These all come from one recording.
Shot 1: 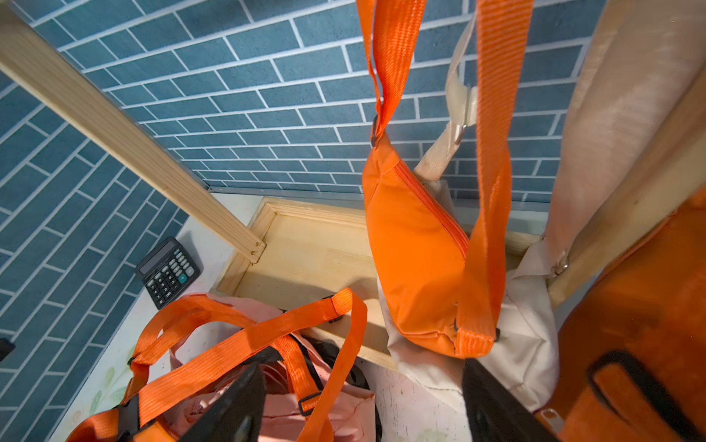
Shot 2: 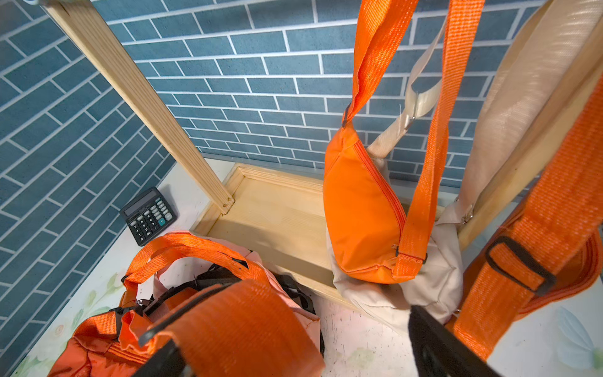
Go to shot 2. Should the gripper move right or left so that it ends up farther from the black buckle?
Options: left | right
left
